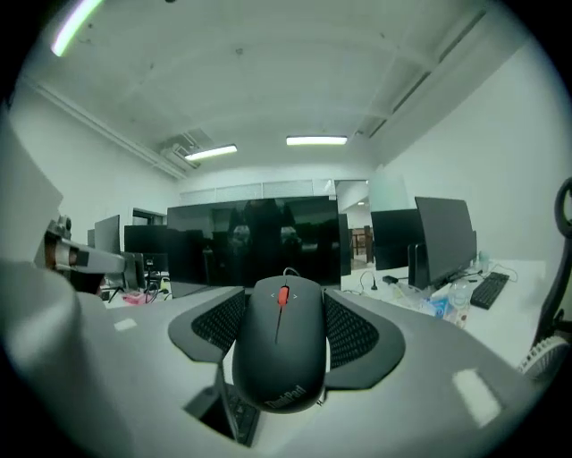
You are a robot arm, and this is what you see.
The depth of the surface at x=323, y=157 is 3.08 m.
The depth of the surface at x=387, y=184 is 2.32 m.
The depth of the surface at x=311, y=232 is 0.38 m.
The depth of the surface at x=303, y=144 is 3.10 m.
